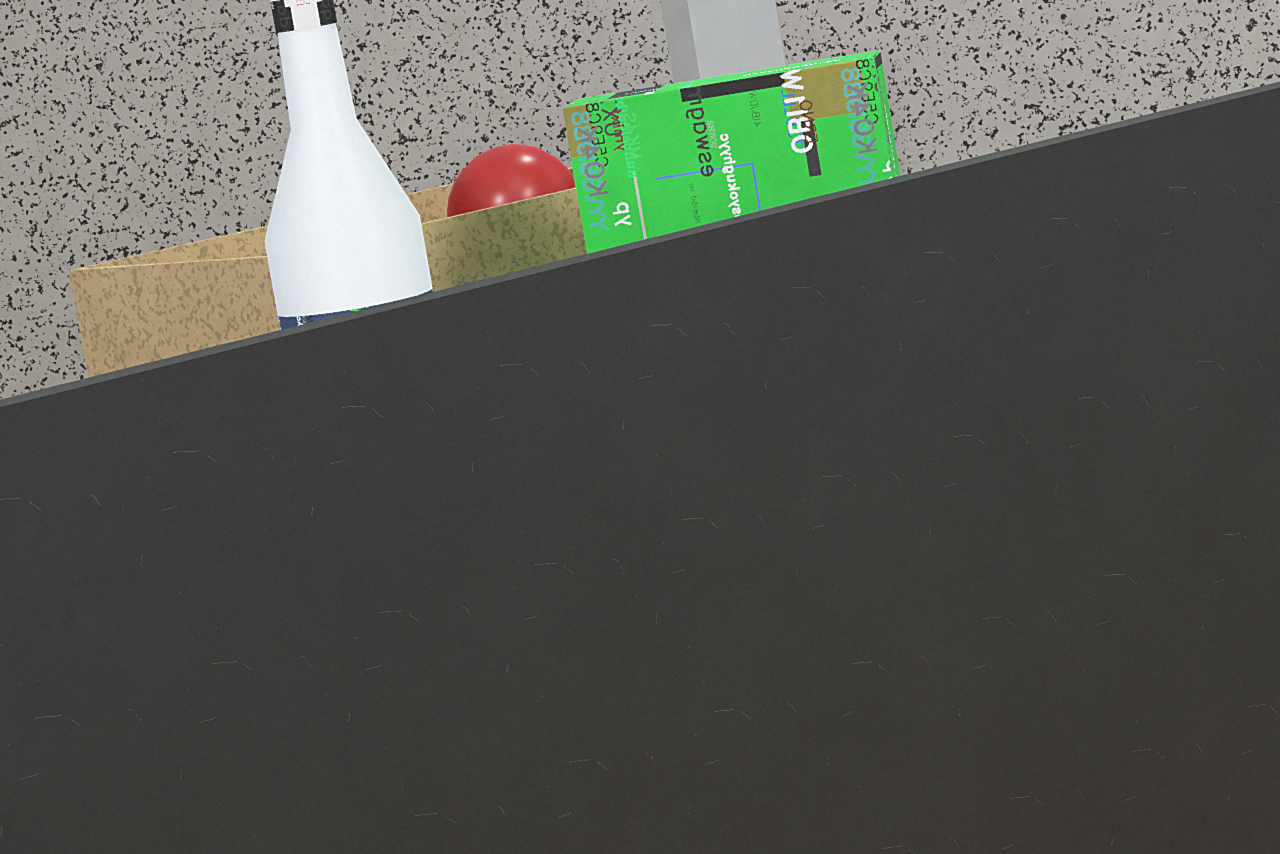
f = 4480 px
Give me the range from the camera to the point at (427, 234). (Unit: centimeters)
roughly 232 cm
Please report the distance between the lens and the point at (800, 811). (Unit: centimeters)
roughly 163 cm
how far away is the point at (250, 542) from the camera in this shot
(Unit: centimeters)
roughly 146 cm
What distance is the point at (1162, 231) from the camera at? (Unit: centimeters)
roughly 176 cm
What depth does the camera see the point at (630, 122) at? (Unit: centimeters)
roughly 223 cm
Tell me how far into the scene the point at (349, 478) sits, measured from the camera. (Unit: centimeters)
roughly 149 cm
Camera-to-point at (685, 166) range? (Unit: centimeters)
roughly 223 cm
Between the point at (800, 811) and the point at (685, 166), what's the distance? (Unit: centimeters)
roughly 66 cm
